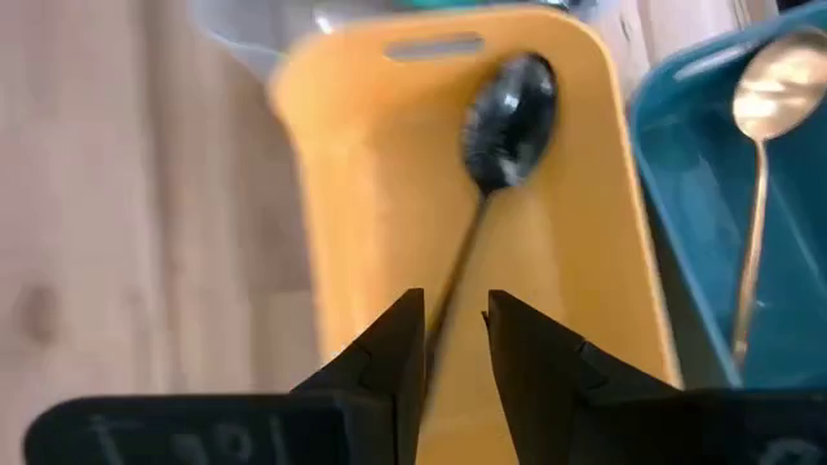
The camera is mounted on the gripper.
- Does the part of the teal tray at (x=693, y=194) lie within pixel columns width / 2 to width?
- Yes
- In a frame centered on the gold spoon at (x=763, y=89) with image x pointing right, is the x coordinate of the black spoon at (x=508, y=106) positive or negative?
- Negative
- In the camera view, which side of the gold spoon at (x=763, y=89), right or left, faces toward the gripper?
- Left
